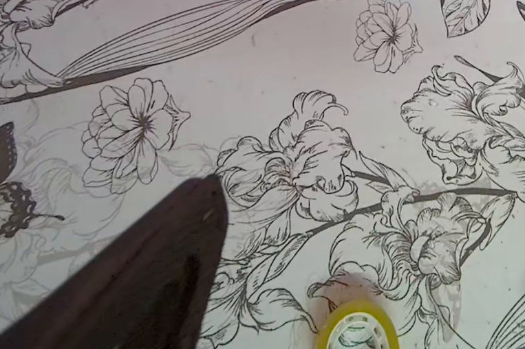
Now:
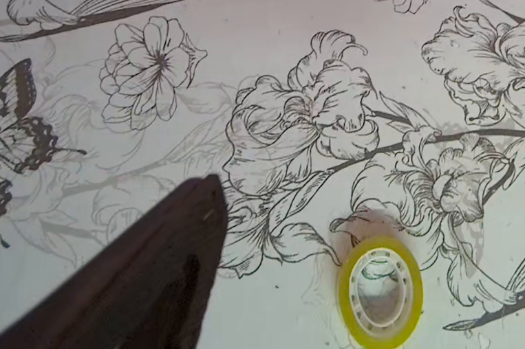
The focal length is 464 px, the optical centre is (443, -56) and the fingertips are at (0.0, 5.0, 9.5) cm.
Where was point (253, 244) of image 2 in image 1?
[230, 312]
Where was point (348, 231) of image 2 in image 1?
[326, 297]
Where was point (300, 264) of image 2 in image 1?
[276, 332]
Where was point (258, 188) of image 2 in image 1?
[236, 252]
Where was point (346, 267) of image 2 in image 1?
[323, 334]
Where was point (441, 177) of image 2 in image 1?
[419, 238]
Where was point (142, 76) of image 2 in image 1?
[125, 138]
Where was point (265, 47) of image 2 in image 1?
[247, 107]
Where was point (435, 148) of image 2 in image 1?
[413, 208]
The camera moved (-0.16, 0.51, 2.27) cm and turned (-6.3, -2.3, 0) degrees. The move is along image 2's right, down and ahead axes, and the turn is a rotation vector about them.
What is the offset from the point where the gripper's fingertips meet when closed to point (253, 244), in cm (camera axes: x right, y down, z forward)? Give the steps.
Match in image 1: (230, 312)
Lens distortion: small, but non-square pixels can throw off triangulation
Depth by eye ~ 25.7 cm
Right of the camera ~ -10.5 cm
Down from the camera ~ 15.6 cm
From the fingertips = (right, down, depth) - fingertips = (-10.5, 15.6, 25.7) - (0.0, 5.0, 9.5) = (-10.5, 10.6, 16.2) cm
Between the fingers? no
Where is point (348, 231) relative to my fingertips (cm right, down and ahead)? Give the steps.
Match in image 1: (326, 297)
Lens distortion: small, but non-square pixels can throw off triangulation
Depth by eye ~ 27.1 cm
Right of the camera ~ -5.5 cm
Down from the camera ~ 15.7 cm
From the fingertips = (right, down, depth) - fingertips = (-5.5, 15.7, 27.1) - (0.0, 5.0, 9.5) = (-5.5, 10.7, 17.6) cm
Between the fingers? no
